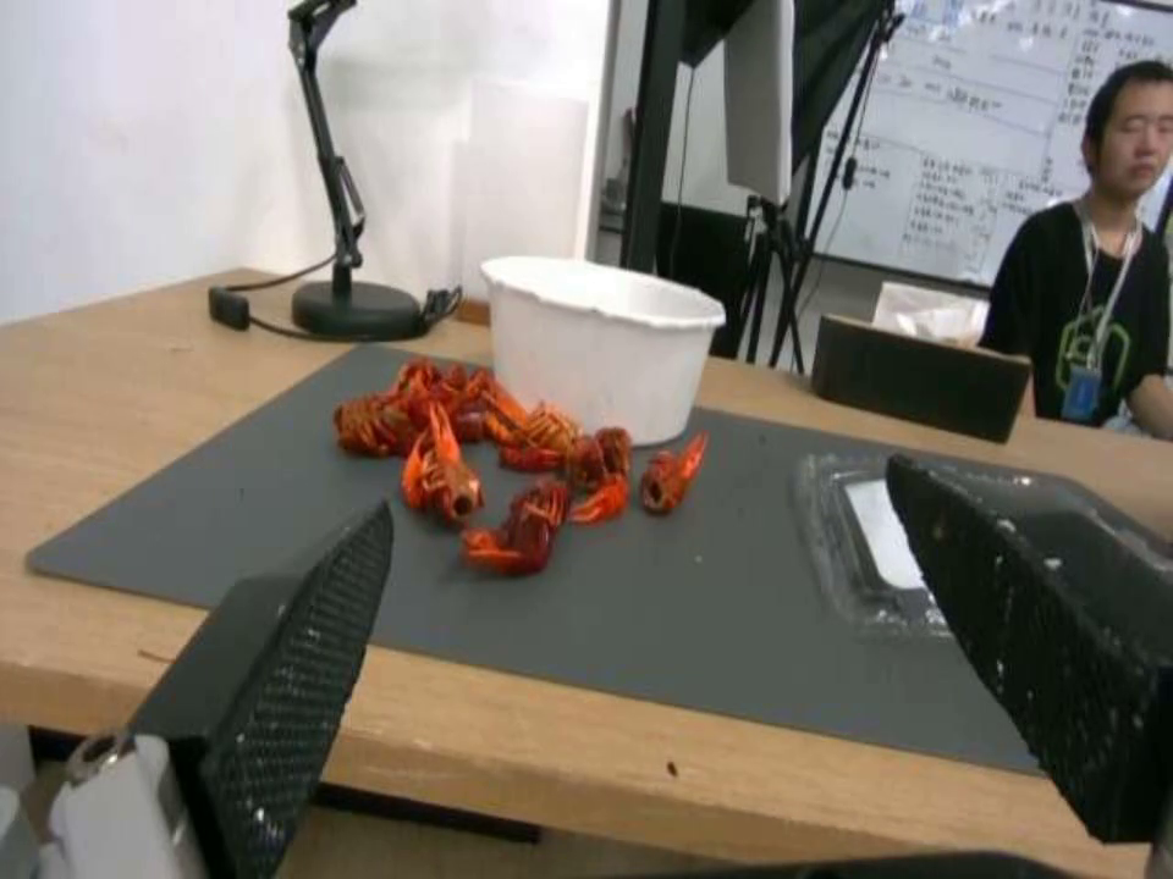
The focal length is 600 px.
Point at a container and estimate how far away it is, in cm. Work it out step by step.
Location: (605, 343)
Edge pixels: (491, 316), (700, 376)
Size in the image = √((700 - 491)² + (376 - 316)²) = 217 px
Real size ≈ 18.5 cm
Distance = focal length × real size / size in the image = 600 × 18.5 / 217 = 51.2 cm
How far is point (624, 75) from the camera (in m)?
2.494
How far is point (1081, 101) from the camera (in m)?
2.274
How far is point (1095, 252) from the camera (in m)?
1.646
